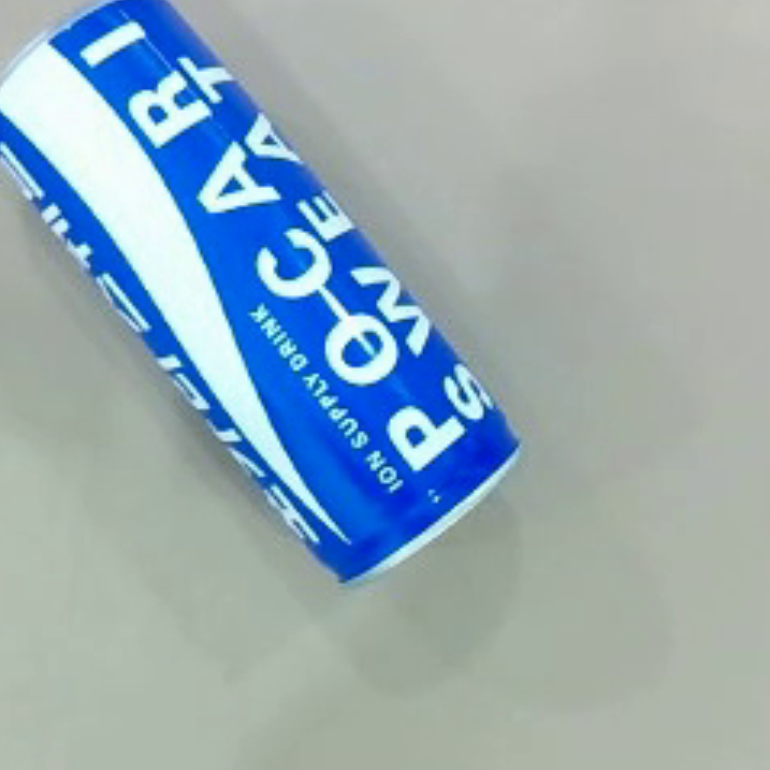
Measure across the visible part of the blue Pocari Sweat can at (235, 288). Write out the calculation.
Actual span ≈ 4.8 cm
Opposite edges: (156, 353), (336, 207)
Span in pixels = √((336 − 156)² + (353 − 207)²) = 232 px
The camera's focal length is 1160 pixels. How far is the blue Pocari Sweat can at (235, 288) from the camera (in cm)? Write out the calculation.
Distance from the camera = focal length × actual span / span in pixels = 1160 × 4.8 / 232 = 24.0 cm
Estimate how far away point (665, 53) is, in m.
0.276
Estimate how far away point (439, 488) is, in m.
0.231
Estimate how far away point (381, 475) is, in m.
0.231
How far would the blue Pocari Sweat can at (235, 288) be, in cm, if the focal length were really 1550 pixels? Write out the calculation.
Distance from the camera = focal length × actual span / span in pixels = 1550 × 4.8 / 232 = 32.1 cm
